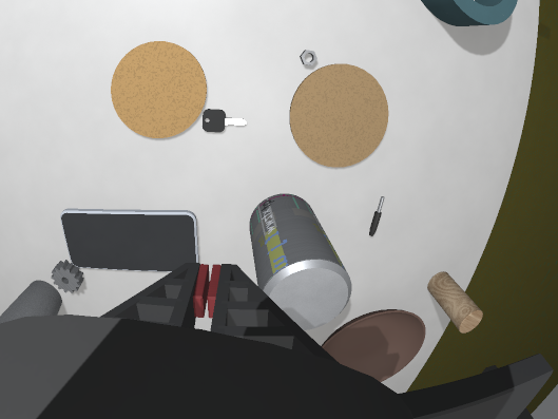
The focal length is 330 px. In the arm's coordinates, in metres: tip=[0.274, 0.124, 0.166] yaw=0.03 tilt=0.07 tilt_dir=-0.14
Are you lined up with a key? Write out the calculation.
Key: at (218, 120)
Going straight down, the gripper lands at: (220, 128)
Offset right in the image: about -0.001 m
Offset up in the image: about 0.007 m
Image right, in the arm's axes = (cos(yaw), sin(yaw)) = (cos(0.03), sin(0.03)) = (1.000, 0.030)
Image up, in the arm's axes = (-sin(yaw), cos(yaw)) = (-0.030, 1.000)
Move = offset right * image right + offset up * image up = -0.001 * (1.000, 0.030) + 0.007 * (-0.030, 1.000) = (-0.001, 0.007) m
Target = tip + move = (0.274, 0.124) + (-0.001, 0.007) = (0.273, 0.131) m
Length of the move = sqrt((-0.001)^2 + 0.007^2) = 0.007 m
Lined up (within 0.02 m)? 0.007 < 0.02, so yes
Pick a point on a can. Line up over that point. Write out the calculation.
Can: at (297, 262)
Going straight down, the gripper lands at: (220, 128)
Offset right in the image: about 0.050 m
Offset up in the image: about -0.065 m
Image right, in the arm's axes = (cos(yaw), sin(yaw)) = (cos(0.03), sin(0.03)) = (1.000, 0.030)
Image up, in the arm's axes = (-sin(yaw), cos(yaw)) = (-0.030, 1.000)
Move = offset right * image right + offset up * image up = 0.050 * (1.000, 0.030) + (-0.065) * (-0.030, 1.000) = (0.052, -0.064) m
Target = tip + move = (0.274, 0.124) + (0.052, -0.064) = (0.326, 0.060) m
Length of the move = sqrt(0.052^2 + (-0.064)^2) = 0.082 m
Already lined up (within 0.02 m)? 0.082 >= 0.02, so no
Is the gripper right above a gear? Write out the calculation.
Gear: at (66, 277)
Going straight down, the gripper lands at: (220, 128)
Offset right in the image: about -0.176 m
Offset up in the image: about -0.158 m
Image right, in the arm's axes = (cos(yaw), sin(yaw)) = (cos(0.03), sin(0.03)) = (1.000, 0.030)
Image up, in the arm's axes = (-sin(yaw), cos(yaw)) = (-0.030, 1.000)
Move = offset right * image right + offset up * image up = -0.176 * (1.000, 0.030) + (-0.158) * (-0.030, 1.000) = (-0.171, -0.163) m
Target = tip + move = (0.274, 0.124) + (-0.171, -0.163) = (0.103, -0.039) m
Length of the move = sqrt((-0.171)^2 + (-0.163)^2) = 0.236 m
Lined up (within 0.02 m)? 0.236 >= 0.02, so no
